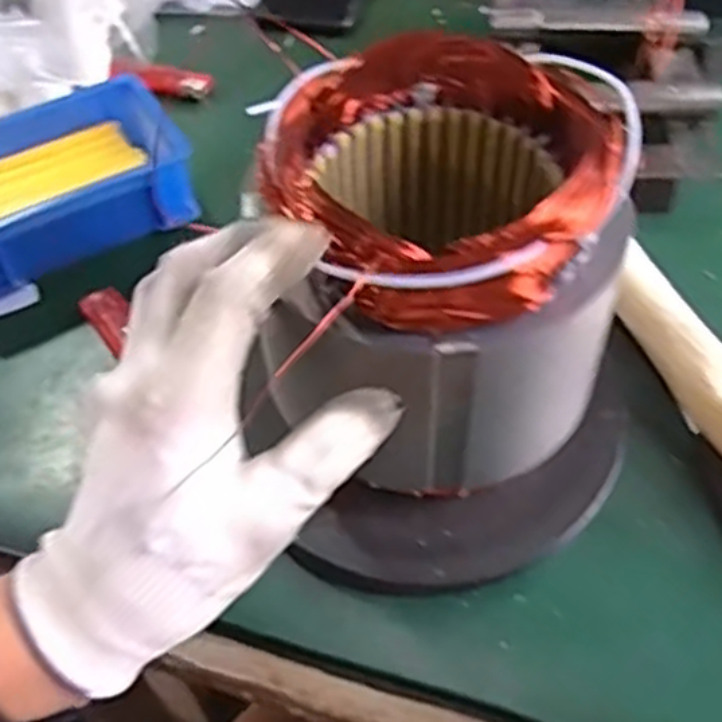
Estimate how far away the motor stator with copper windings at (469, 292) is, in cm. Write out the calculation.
Opposite edges: (439, 32), (439, 496)
True size ≈ 20.2 cm
Size in the image = 496 - 32 = 464 px
Focal length ≈ 930 px
Depth = focal length · true size / size in the image = 930 · 20.2 / 464 = 40.5 cm
